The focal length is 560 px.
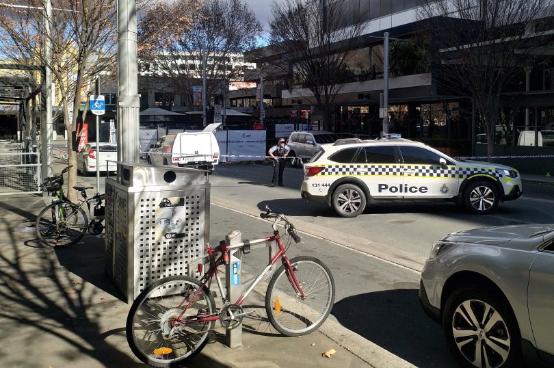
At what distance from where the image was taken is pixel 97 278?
6.91m

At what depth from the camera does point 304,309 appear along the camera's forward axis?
5.28 metres

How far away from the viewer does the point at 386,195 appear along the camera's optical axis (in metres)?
12.2

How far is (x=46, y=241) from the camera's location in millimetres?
8664

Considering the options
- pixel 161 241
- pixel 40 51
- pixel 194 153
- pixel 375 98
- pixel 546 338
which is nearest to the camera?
pixel 546 338

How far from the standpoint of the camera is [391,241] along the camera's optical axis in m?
9.64

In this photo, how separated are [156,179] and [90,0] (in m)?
8.04

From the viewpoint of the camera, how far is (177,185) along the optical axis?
5746 millimetres

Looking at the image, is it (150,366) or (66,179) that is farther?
(66,179)

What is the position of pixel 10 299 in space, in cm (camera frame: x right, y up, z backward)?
(-291, -126, -607)

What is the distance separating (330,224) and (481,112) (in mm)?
14879

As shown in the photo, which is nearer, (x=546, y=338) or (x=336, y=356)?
(x=546, y=338)

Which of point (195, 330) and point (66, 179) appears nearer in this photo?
point (195, 330)

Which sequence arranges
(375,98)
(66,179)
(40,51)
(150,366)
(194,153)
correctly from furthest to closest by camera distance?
(375,98) → (194,153) → (66,179) → (40,51) → (150,366)

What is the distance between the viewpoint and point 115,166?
738 inches

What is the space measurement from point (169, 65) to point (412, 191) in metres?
41.7

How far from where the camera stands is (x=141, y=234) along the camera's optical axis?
5621mm

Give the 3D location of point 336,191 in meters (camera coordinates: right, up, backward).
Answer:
(1.31, -0.17, -12.16)

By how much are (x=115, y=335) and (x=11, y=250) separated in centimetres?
426

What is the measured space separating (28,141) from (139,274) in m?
17.9

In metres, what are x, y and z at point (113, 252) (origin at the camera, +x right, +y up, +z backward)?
(-1.86, -0.78, -6.35)

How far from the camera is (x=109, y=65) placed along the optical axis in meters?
13.9

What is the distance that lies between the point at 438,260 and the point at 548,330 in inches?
46.0
